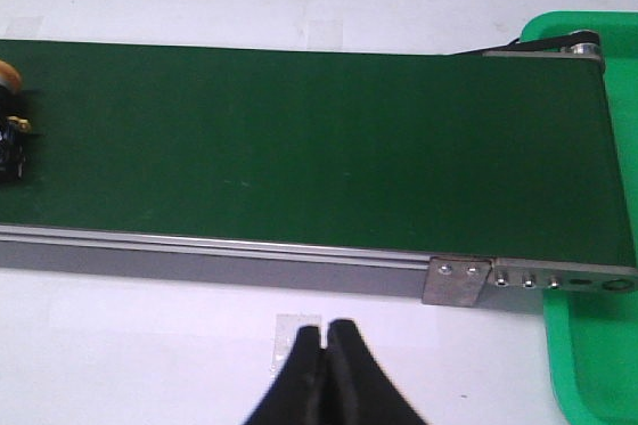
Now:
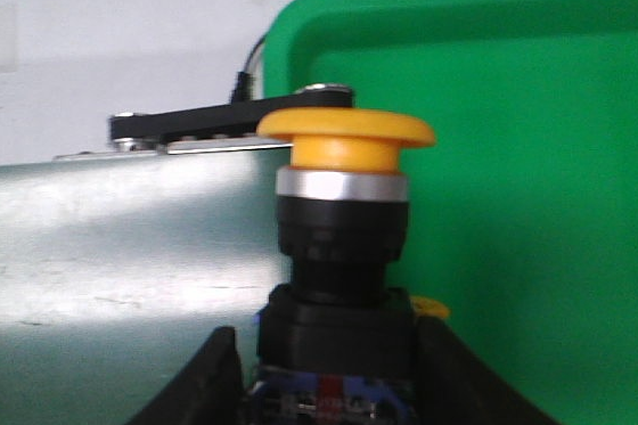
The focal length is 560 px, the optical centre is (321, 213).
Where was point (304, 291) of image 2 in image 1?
moved
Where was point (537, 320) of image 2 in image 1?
out of view
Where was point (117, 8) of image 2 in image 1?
[408, 27]
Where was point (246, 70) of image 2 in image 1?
hidden
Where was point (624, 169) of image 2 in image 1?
out of view
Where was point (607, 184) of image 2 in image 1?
out of view
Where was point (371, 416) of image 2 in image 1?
out of view
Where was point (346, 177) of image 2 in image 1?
out of view
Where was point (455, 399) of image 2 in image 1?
on the gripper
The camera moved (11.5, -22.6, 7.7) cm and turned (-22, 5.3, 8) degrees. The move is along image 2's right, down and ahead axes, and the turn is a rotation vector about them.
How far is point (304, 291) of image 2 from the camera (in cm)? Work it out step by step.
Same point in image 1: it moved, so can't triangulate
Depth by eye ≈ 10.9 cm
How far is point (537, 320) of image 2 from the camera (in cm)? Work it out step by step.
Same point in image 1: out of view, so can't triangulate
Depth by eye ≈ 29.5 cm
